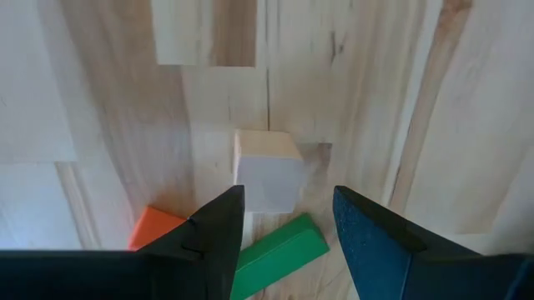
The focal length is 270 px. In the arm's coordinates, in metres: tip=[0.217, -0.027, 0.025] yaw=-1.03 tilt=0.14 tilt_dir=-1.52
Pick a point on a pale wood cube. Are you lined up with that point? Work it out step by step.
Pale wood cube: at (267, 169)
Going straight down, the gripper lands at: (287, 182)
Offset right in the picture ≈ -0.009 m
Offset up in the picture ≈ 0.008 m
Picture right, in the arm's axes = (cos(yaw), sin(yaw)) = (cos(-1.03), sin(-1.03)) = (0.515, -0.857)
Picture up, in the arm's axes = (-sin(yaw), cos(yaw)) = (0.857, 0.515)
Move = offset right × picture right + offset up × picture up = -0.009 × (0.515, -0.857) + 0.008 × (0.857, 0.515) = (0.002, 0.012) m
Goal = tip + move = (0.217, -0.027) + (0.002, 0.012) = (0.219, -0.015) m
Length of the move = √(0.002² + 0.012²) = 0.012 m
Lined up (within 0.02 m)? 0.012 < 0.02, so yes
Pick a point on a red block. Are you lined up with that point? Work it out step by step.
Red block: at (157, 227)
Going straight down, the gripper lands at: (287, 182)
Offset right in the picture ≈ -0.066 m
Offset up in the picture ≈ -0.032 m
Picture right, in the arm's axes = (cos(yaw), sin(yaw)) = (cos(-1.03), sin(-1.03)) = (0.515, -0.857)
Picture up, in the arm's axes = (-sin(yaw), cos(yaw)) = (0.857, 0.515)
Move = offset right × picture right + offset up × picture up = -0.066 × (0.515, -0.857) + (-0.032) × (0.857, 0.515) = (-0.061, 0.040) m
Goal = tip + move = (0.217, -0.027) + (-0.061, 0.040) = (0.156, 0.013) m
Length of the move = √((-0.061)² + 0.040²) = 0.073 m
Lined up (within 0.02 m)? 0.073 ≥ 0.02, so no
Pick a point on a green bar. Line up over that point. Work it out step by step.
Green bar: at (279, 252)
Going straight down, the gripper lands at: (287, 182)
Offset right in the picture ≈ 0.000 m
Offset up in the picture ≈ -0.061 m
Picture right, in the arm's axes = (cos(yaw), sin(yaw)) = (cos(-1.03), sin(-1.03)) = (0.515, -0.857)
Picture up, in the arm's axes = (-sin(yaw), cos(yaw)) = (0.857, 0.515)
Move = offset right × picture right + offset up × picture up = 0.000 × (0.515, -0.857) + (-0.061) × (0.857, 0.515) = (-0.052, -0.031) m
Goal = tip + move = (0.217, -0.027) + (-0.052, -0.031) = (0.165, -0.058) m
Length of the move = √((-0.052)² + (-0.031)²) = 0.061 m
Already lined up (within 0.02 m)? 0.061 ≥ 0.02, so no
